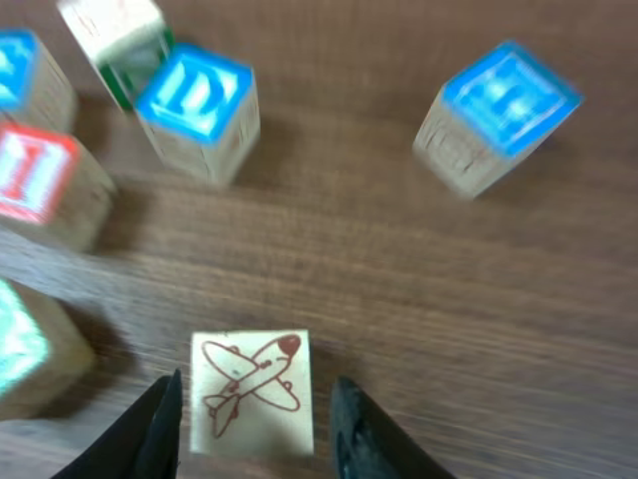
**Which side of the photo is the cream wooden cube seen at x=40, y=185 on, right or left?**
left

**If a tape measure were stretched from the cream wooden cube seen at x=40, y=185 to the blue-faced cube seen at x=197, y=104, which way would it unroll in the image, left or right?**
right

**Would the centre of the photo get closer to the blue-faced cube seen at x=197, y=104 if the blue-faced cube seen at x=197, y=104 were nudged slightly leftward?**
no

